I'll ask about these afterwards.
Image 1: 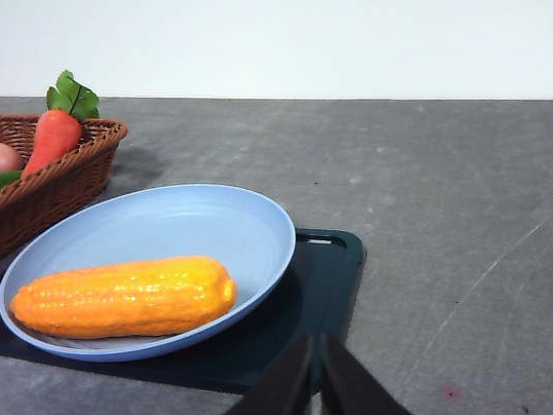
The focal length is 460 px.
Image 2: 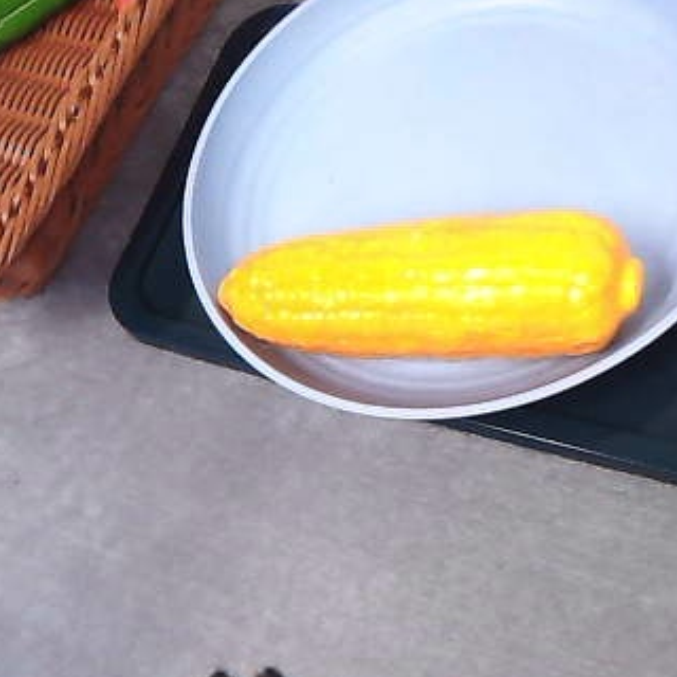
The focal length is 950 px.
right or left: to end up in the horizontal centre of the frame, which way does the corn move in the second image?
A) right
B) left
B
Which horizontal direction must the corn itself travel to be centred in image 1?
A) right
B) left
A
